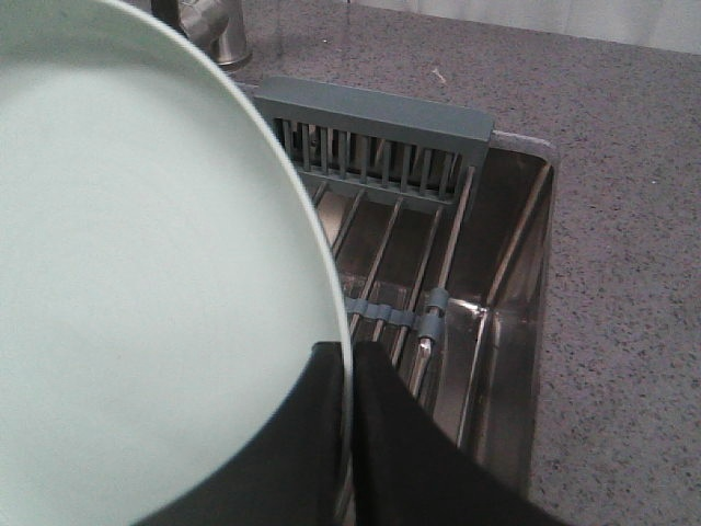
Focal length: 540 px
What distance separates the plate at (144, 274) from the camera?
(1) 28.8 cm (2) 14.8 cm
(2)

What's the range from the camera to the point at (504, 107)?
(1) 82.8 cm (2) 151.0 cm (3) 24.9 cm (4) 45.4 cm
(4)

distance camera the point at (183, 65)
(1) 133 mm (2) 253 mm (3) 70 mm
(1)

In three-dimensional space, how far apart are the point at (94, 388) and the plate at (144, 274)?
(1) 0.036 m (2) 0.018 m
(1)

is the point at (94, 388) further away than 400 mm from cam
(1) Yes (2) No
(2)

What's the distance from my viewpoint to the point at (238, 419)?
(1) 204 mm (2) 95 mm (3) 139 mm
(3)

